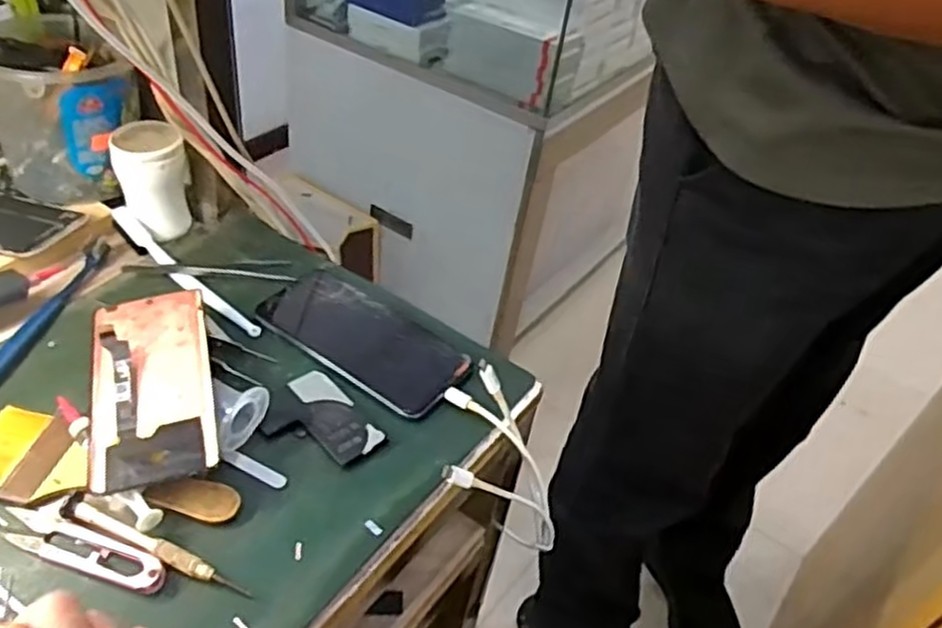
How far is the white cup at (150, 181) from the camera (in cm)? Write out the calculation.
Edge pixels: (141, 121), (165, 242)
Physical span ~ 9.9 cm
Span in pixels = sqrt((165 - 141)**2 + (242 - 121)**2) = 123 px
Focal length ~ 750 px
Distance = focal length * physical span / span in pixels = 750 * 9.9 / 123 = 60.4 cm
